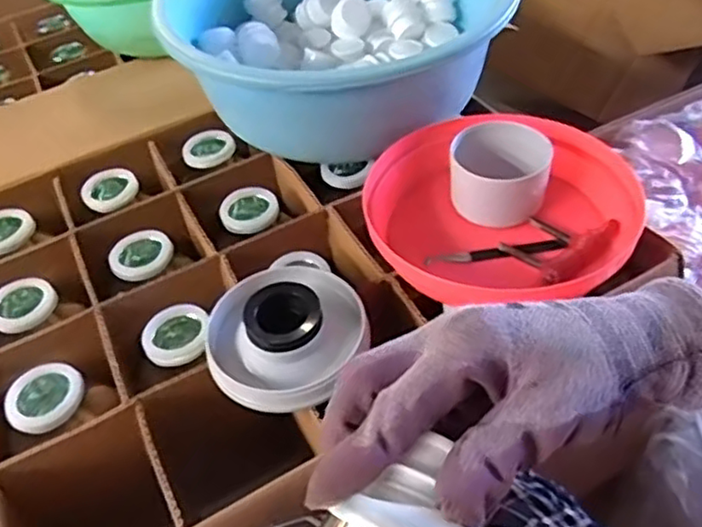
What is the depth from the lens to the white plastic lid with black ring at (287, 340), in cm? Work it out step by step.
Edges: (205, 338), (370, 338)
True size parallel to the image plane ≈ 13.1 cm
Size in pixels = 370 - 205 = 165 px
Focal length ≈ 670 px
Distance = focal length * true size / size in pixels = 670 * 13.1 / 165 = 53.2 cm
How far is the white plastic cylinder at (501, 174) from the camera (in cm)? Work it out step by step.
Edges: (501, 121), (501, 228)
True size parallel to the image plane ≈ 9.9 cm
Size in pixels = 228 - 121 = 107 px
Distance = focal length * true size / size in pixels = 670 * 9.9 / 107 = 62.0 cm
